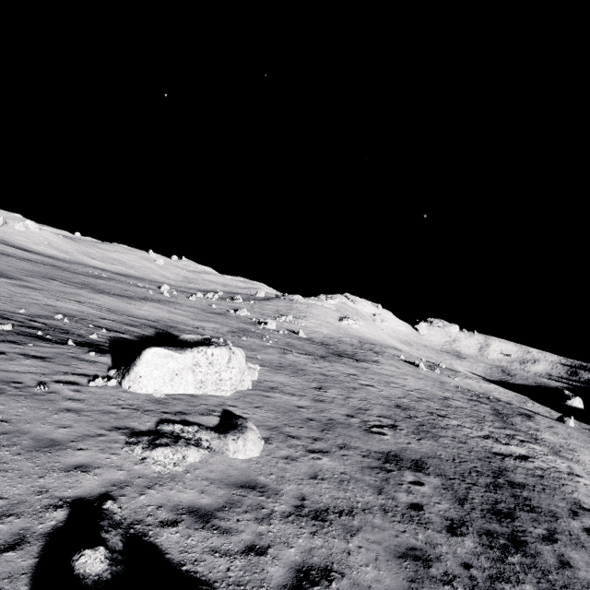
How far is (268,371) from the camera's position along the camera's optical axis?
21781mm

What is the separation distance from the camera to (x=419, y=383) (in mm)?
35750

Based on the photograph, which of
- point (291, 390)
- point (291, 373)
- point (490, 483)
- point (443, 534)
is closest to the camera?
point (443, 534)

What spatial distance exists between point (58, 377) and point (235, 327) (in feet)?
94.6

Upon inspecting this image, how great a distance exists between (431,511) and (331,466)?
128 inches

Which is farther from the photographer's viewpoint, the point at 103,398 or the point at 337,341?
the point at 337,341

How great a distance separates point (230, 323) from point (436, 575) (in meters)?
38.2

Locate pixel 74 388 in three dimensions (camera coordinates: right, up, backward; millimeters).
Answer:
(-7385, -3130, -9867)

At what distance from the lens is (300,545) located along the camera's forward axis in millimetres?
6180

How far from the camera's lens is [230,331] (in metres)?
34.7

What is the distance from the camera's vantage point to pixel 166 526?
5.63 metres

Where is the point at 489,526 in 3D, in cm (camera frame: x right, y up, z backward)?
(610, -725, -923)

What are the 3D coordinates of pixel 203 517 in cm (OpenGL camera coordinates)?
(-190, -462, -612)

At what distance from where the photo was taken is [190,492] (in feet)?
22.1

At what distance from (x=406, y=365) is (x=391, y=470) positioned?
153 ft

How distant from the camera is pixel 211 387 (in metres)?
13.1

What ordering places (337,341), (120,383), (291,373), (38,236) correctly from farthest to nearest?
(38,236) → (337,341) → (291,373) → (120,383)

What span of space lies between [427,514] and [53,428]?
1068cm

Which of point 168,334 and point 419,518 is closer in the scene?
point 419,518

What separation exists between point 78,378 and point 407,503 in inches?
471

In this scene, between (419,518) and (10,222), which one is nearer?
(419,518)

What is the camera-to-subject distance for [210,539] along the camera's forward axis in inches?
222

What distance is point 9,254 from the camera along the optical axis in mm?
40094
